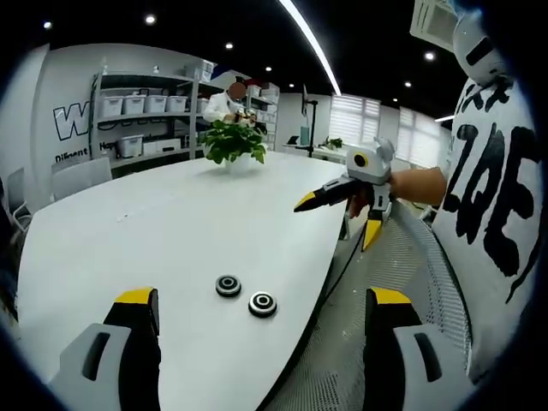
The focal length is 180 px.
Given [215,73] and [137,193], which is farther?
[215,73]

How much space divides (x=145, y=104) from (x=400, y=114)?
5904 mm

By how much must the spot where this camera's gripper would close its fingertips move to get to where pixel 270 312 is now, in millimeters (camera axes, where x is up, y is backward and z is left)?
(-99, -128, 3)

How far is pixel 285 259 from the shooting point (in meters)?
0.382

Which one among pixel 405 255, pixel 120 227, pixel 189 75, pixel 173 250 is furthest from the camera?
pixel 189 75

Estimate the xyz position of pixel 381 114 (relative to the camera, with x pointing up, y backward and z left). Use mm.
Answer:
(2786, -4052, -3279)

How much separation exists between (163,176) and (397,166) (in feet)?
18.242

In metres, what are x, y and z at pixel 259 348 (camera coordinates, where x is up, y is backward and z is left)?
(-0.191, -0.196, 0.014)

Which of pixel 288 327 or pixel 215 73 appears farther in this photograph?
pixel 215 73

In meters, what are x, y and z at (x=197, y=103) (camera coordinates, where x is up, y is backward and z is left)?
(1.613, -2.266, 1.102)

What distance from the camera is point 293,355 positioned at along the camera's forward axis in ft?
0.644

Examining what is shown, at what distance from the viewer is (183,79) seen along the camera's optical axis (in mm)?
1802

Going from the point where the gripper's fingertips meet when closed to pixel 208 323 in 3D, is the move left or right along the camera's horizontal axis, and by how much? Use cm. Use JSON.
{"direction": "left", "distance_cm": 9.5}

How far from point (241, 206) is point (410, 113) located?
577.2 cm

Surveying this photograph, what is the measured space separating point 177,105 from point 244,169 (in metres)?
1.803

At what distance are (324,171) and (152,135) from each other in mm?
2553

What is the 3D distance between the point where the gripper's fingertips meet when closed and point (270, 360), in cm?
15.5

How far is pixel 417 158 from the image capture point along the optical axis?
3.818 metres

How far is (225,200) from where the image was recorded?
2.113 feet

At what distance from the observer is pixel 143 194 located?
24.87 inches

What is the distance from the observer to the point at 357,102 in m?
4.310

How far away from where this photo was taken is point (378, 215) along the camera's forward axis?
0.868 feet

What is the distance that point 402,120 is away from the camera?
3749mm

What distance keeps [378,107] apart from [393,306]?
19.316 feet

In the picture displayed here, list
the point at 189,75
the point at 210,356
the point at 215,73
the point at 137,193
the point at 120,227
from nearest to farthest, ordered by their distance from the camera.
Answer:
the point at 210,356 → the point at 120,227 → the point at 137,193 → the point at 189,75 → the point at 215,73

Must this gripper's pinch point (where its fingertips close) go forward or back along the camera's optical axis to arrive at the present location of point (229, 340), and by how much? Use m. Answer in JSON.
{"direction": "forward", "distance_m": 0.086}
